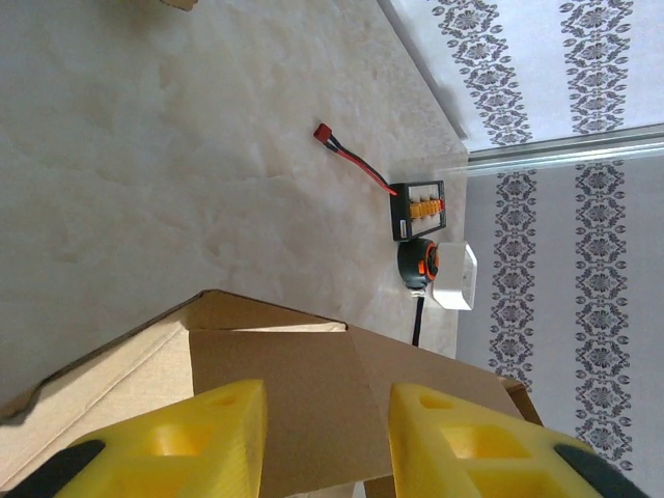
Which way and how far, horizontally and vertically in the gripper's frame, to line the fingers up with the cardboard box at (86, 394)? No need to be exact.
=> left 111 mm; down 68 mm
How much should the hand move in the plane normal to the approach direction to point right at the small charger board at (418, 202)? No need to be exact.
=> right 108 mm; down 90 mm
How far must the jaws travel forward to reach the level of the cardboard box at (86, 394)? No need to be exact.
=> 68 mm
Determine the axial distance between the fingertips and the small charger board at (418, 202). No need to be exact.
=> 398 mm
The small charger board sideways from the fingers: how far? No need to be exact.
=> right 108 mm
